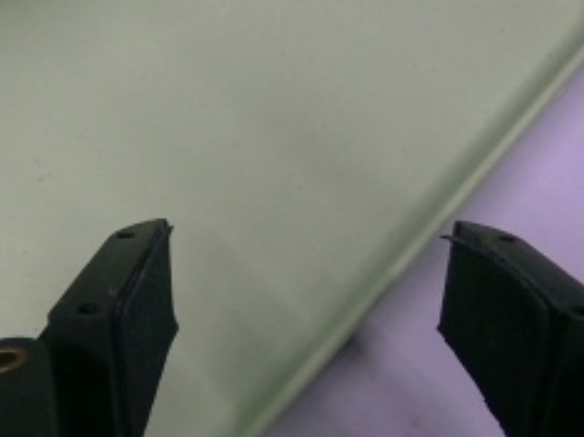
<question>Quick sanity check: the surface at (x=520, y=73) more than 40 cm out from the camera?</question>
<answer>no</answer>
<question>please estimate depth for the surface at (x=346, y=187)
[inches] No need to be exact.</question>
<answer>6 in</answer>
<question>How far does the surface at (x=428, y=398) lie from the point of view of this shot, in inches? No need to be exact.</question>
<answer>5 in</answer>
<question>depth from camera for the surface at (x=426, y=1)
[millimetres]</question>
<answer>165 mm</answer>
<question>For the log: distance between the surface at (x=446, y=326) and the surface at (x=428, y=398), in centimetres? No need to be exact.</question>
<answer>4 cm</answer>
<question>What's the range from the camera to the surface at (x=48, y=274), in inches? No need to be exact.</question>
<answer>5 in</answer>
